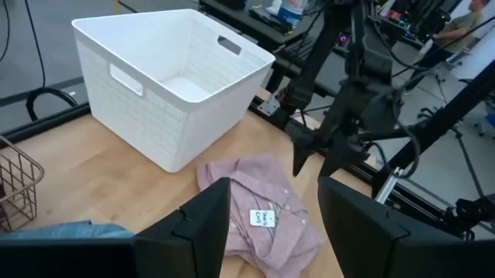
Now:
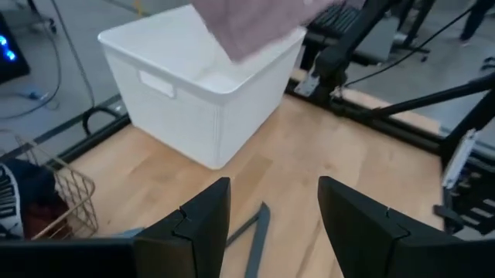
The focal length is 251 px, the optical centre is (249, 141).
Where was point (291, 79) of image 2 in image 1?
[255, 97]
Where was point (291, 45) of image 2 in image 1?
[262, 67]
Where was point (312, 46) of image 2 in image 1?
[279, 70]
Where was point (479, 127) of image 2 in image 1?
[404, 166]
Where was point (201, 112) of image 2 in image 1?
[166, 115]
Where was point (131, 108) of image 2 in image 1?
[93, 99]
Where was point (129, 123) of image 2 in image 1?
[88, 113]
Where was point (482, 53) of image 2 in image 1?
[420, 103]
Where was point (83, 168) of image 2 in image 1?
[28, 153]
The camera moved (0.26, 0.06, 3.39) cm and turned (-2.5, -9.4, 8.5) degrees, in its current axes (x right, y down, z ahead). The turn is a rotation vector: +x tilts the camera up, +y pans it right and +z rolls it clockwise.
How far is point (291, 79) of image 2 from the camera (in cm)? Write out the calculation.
Match in image 1: (255, 97)
Lens distortion: small
Corrected for the turn = (255, 97) rotated by (2.5, 9.4, -8.5) degrees = (289, 81)
Parallax in x = 289 - 291 = -2 px, too small to triangulate
Depth by eye ≈ 84.2 cm
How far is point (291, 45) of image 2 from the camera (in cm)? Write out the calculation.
Match in image 1: (262, 67)
Lens distortion: small
Corrected for the turn = (262, 67) rotated by (2.5, 9.4, -8.5) degrees = (292, 49)
Parallax in y = 49 - 45 = 4 px, too small to triangulate
Depth by eye ≈ 54.4 cm
